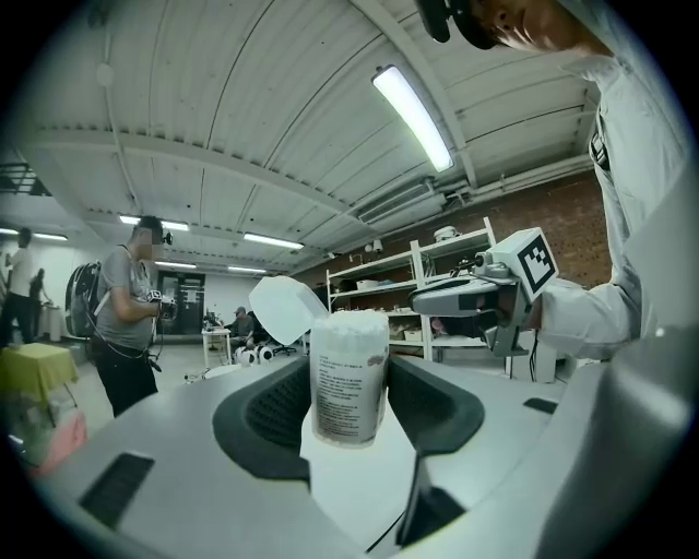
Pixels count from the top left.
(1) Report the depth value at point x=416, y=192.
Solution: Roughly 2.33 meters from the viewpoint.
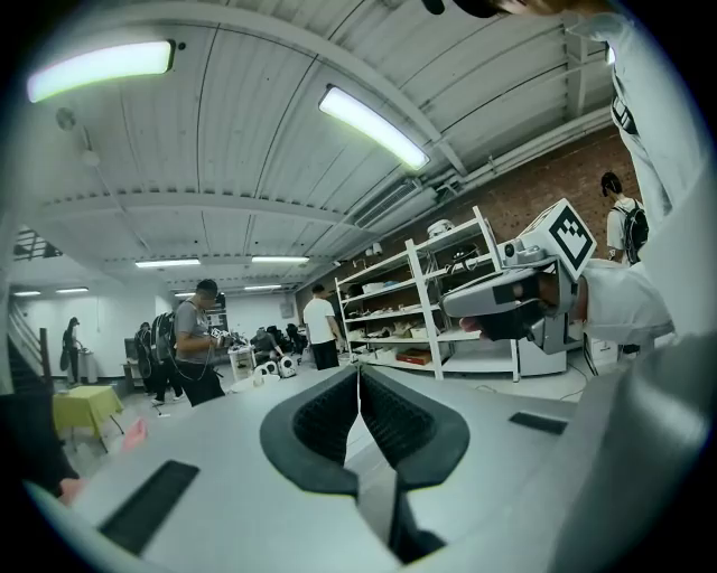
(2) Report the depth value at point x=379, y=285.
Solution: Roughly 3.18 meters from the viewpoint.
